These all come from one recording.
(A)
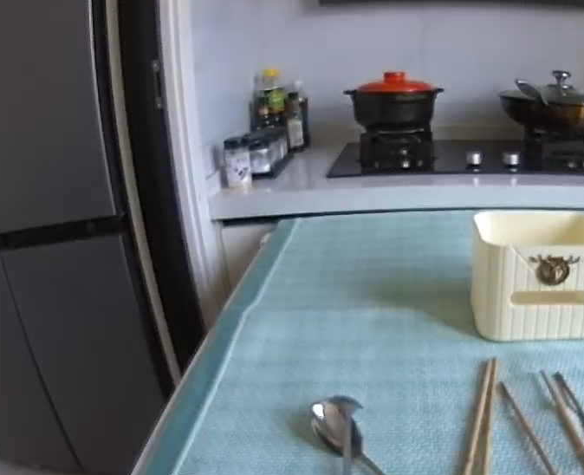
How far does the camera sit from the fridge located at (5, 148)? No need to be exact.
117 centimeters
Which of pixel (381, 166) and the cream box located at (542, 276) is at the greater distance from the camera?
pixel (381, 166)
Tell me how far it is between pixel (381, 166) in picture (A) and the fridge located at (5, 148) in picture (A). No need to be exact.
93 centimeters
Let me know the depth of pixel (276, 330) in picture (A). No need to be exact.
70 centimeters
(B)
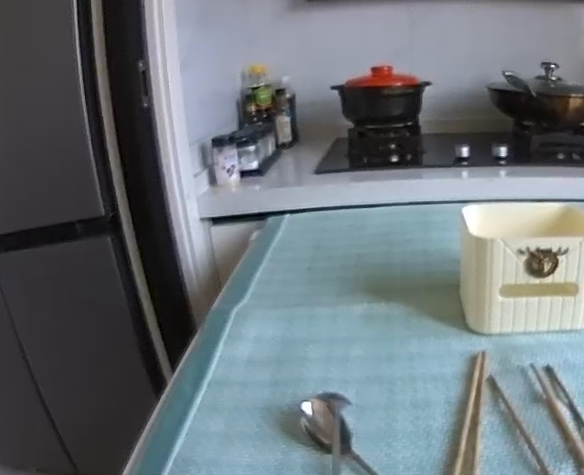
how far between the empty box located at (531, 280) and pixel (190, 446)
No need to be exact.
41 centimeters
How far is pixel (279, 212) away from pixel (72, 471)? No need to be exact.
107 centimeters
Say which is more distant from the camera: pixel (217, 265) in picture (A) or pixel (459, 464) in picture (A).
pixel (217, 265) in picture (A)
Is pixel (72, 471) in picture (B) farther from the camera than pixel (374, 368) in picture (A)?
yes
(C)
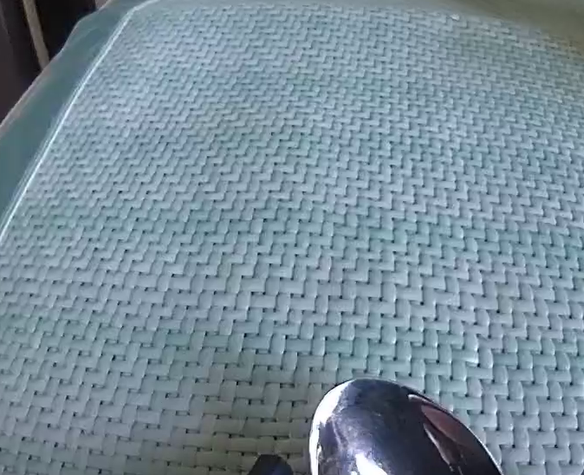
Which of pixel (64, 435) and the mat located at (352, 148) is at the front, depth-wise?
pixel (64, 435)
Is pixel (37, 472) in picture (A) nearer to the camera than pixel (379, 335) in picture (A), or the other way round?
pixel (379, 335) in picture (A)
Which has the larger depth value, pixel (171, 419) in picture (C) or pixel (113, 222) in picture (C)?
pixel (113, 222) in picture (C)
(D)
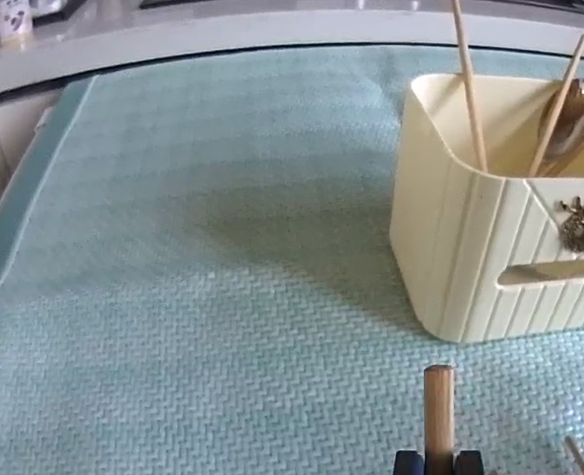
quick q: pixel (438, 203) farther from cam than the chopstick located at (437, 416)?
yes
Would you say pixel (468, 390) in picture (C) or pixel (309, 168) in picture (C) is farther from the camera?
pixel (309, 168) in picture (C)
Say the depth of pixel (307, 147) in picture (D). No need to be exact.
51 centimeters
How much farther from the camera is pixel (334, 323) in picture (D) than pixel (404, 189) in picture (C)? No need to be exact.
15 centimeters
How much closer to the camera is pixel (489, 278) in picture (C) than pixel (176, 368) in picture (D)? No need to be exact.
16 centimeters
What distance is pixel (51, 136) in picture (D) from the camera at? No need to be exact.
57 centimeters
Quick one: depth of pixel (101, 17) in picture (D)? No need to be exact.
73 centimeters
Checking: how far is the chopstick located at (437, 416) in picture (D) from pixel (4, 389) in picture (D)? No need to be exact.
30 centimeters
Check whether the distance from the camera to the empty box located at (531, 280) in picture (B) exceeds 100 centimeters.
no
